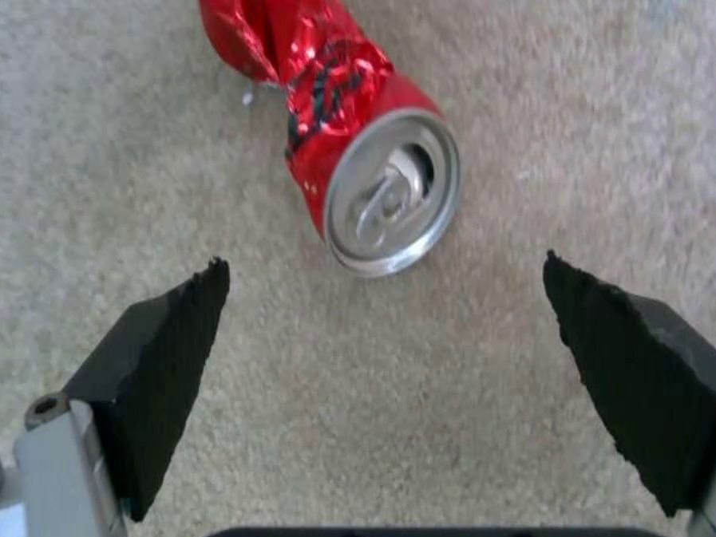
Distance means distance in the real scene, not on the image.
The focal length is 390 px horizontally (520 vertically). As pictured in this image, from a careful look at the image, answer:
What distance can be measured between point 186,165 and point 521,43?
168 mm

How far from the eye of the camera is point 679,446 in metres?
0.076

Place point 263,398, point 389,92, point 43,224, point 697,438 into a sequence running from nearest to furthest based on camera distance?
point 697,438 → point 389,92 → point 263,398 → point 43,224

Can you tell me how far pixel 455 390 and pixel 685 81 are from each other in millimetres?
137

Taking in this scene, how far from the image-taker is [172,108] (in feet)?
0.674

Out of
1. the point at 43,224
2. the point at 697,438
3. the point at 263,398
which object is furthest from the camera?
the point at 43,224

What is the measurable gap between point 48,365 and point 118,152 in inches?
3.42

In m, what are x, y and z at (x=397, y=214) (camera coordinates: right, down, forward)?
(0.015, -0.016, 0.154)

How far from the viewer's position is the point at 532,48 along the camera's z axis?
18.0 centimetres

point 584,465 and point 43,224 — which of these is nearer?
point 584,465

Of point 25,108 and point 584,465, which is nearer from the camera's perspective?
point 584,465

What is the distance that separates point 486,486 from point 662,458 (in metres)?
0.070

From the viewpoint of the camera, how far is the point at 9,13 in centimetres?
23.8

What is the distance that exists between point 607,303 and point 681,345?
1.8cm

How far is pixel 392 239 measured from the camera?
159 mm

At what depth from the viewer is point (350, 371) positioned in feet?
0.533

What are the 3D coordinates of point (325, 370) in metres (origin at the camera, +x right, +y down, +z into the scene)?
(-0.014, 0.032, 0.164)

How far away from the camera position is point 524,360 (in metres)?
0.151

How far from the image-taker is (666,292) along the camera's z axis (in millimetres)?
150

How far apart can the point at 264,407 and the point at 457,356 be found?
0.269 feet

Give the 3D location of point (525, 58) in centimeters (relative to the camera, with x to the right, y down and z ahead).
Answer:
(7.7, -7.2, 18.0)

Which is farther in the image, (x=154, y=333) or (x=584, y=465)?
(x=584, y=465)

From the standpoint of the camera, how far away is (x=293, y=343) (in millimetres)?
170
